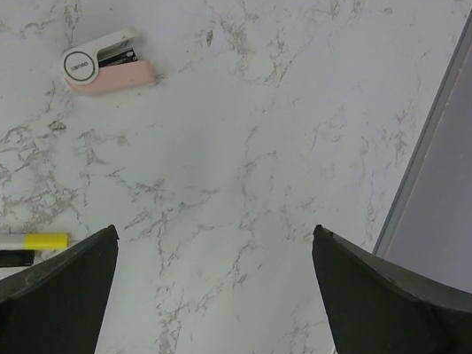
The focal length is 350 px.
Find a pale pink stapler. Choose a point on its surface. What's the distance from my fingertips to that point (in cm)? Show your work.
Where the fingertips would meet: pixel (213, 236), depth ≈ 14.9 cm
Pale pink stapler: pixel (104, 65), depth ≈ 25.9 cm
Ahead = object depth − fingertip depth = 25.9 − 14.9 = 11.0 cm
Right of the fingertips ≈ -8.3 cm
Down from the fingertips ≈ -11.3 cm
Total distance = √(ahead² + right² + down²) = √(11.0² + (-8.3)² + (-11.3)²) = 17.8 cm
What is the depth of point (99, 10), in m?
0.273
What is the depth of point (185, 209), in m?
0.314
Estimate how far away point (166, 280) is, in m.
0.313
